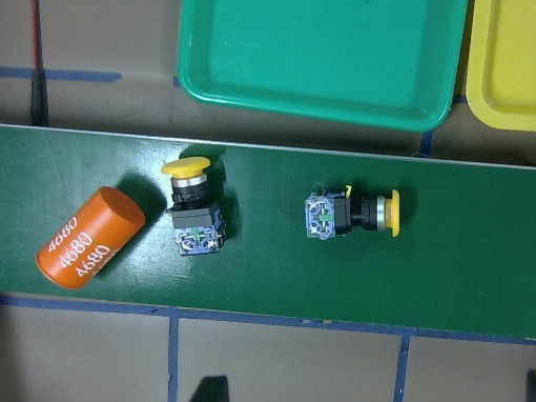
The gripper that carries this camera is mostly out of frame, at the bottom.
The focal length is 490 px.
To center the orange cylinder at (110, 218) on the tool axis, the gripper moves 196mm to the left and 23mm up.
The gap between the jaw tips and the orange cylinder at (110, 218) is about 309mm.
